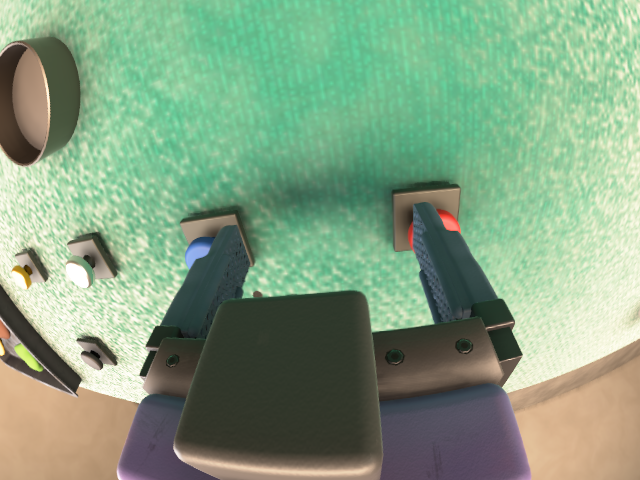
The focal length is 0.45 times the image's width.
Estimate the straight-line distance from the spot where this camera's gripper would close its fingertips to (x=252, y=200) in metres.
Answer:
0.079

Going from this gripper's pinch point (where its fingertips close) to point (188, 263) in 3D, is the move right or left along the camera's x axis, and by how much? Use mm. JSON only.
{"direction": "left", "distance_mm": 99}

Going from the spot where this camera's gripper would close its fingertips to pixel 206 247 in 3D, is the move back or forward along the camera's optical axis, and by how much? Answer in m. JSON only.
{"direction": "forward", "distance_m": 0.030}

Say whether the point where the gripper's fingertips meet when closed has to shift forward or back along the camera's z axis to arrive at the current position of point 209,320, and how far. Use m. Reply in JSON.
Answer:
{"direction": "back", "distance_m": 0.046}

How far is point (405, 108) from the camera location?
0.551 feet

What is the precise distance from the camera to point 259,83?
0.162 metres

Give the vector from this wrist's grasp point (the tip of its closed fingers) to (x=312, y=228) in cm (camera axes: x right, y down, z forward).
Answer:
(-0.9, -0.6, 6.4)

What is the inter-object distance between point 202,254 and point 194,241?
1.1cm

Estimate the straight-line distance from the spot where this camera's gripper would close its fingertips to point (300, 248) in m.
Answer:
0.078

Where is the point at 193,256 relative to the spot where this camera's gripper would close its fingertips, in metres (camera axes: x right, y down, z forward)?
(-0.093, 0.014, 0.035)

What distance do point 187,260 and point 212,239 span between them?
1.02 inches

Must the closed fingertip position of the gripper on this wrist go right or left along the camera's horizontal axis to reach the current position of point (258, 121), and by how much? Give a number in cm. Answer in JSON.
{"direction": "left", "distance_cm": 4.4}

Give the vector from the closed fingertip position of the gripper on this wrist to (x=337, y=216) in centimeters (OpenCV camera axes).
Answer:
(1.0, -1.5, 5.7)

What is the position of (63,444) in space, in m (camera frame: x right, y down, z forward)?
(-2.330, 1.857, 1.413)

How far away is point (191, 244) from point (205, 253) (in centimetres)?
1.3

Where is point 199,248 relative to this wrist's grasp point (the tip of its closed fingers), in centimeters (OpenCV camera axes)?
(-8.7, 0.9, 3.1)

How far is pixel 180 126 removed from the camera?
17.7 cm

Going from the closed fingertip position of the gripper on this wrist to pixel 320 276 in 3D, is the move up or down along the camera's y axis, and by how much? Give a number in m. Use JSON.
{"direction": "down", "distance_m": 0.034}

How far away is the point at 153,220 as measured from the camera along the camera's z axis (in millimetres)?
222

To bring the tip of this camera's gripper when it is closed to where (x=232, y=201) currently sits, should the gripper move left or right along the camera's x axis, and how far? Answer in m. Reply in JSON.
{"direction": "left", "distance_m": 0.069}
